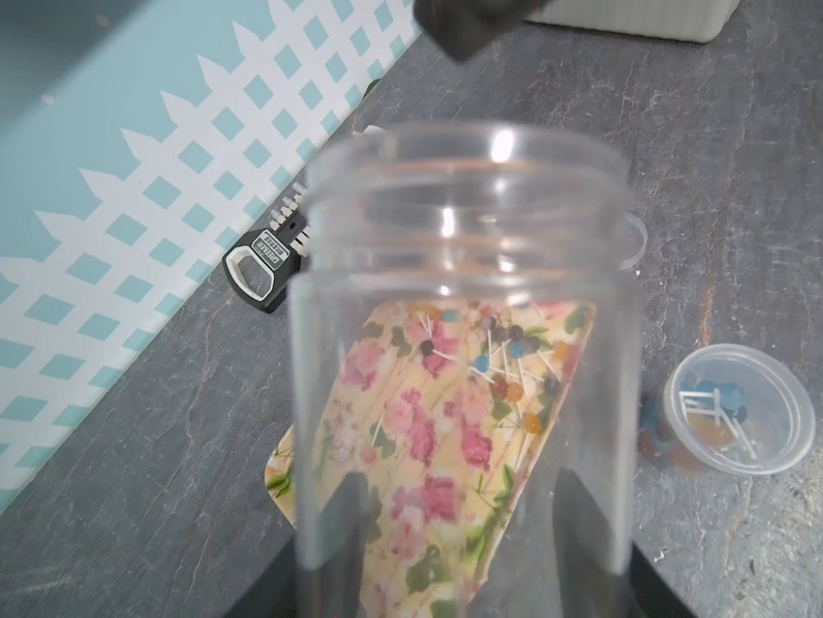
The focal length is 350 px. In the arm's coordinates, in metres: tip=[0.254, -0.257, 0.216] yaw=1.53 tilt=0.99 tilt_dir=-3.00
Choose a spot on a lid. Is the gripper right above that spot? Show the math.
Lid: at (738, 406)
Where the gripper would land: (457, 494)
Error right in the picture ~ 0.113 m
Error up in the picture ~ 0.035 m
Picture right, in the arm's axes = (cos(yaw), sin(yaw)) = (cos(1.53), sin(1.53)) = (0.041, 0.999)
Picture up, in the arm's axes = (-sin(yaw), cos(yaw)) = (-0.999, 0.041)
Move = error right * picture right + error up * picture up = 0.113 * (0.041, 0.999) + 0.035 * (-0.999, 0.041) = (-0.030, 0.114) m
New position = tip + move = (0.254, -0.257) + (-0.030, 0.114) = (0.224, -0.143) m
Length of the move = sqrt((-0.030)**2 + 0.114**2) = 0.118 m
Lined up (within 0.02 m)? 0.118 >= 0.02, so no
